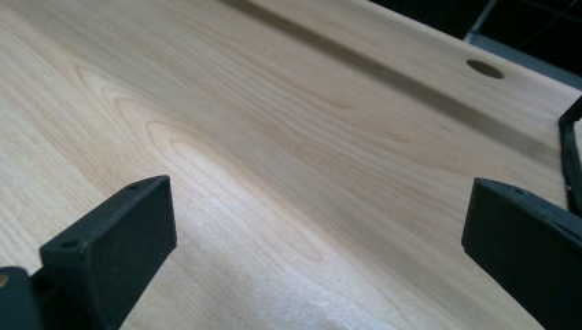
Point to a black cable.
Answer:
(570, 157)

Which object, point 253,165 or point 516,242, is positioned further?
point 253,165

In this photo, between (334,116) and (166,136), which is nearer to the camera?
(166,136)

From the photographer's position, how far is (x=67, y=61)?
20.2 centimetres

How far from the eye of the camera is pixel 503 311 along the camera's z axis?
13.7 cm

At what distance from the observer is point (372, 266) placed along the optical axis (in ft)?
0.46

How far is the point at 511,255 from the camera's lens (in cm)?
7.4

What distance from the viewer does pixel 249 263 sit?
0.13 metres

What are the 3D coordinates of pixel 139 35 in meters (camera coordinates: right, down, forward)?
(-0.127, -0.109, 0.249)

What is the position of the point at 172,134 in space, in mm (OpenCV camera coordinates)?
(-69, -18, 174)

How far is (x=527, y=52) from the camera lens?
1542mm

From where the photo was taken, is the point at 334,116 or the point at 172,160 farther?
the point at 334,116

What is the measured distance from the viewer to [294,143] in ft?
0.63

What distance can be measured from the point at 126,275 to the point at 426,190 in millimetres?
171

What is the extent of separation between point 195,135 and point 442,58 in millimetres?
337

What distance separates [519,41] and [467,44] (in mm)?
1502

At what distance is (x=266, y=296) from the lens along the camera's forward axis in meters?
0.12

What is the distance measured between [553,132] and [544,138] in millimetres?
26
